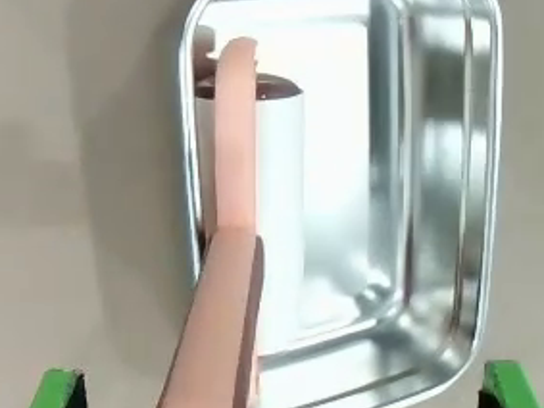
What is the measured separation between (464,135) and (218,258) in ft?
0.43

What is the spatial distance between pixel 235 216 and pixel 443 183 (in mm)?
116

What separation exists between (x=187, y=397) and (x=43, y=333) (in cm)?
15.8

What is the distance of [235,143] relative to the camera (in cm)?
22.4

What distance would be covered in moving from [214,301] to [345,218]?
148 mm

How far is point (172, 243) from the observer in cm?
29.0

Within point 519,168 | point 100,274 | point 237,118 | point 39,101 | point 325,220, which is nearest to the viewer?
point 237,118

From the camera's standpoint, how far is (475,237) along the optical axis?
28.7 centimetres

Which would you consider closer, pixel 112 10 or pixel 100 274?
pixel 112 10

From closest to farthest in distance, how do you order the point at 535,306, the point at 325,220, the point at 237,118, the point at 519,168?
the point at 237,118 < the point at 325,220 < the point at 519,168 < the point at 535,306

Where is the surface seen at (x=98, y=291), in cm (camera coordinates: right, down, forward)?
(-7.2, 3.7, 28.4)

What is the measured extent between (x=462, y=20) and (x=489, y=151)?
0.05 metres

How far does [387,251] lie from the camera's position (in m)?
0.33

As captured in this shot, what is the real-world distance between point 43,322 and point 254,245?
0.11 m

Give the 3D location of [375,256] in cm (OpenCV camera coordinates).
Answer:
(5.0, 2.6, 33.3)

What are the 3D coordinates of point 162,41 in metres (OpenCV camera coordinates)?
(-0.043, -0.063, 0.264)

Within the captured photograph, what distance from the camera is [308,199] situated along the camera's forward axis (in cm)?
31.0

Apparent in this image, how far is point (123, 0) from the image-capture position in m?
0.25

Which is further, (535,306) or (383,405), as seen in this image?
(535,306)

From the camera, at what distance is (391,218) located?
327 mm

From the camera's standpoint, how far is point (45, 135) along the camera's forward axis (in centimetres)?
25.7

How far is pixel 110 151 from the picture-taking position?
0.27 meters
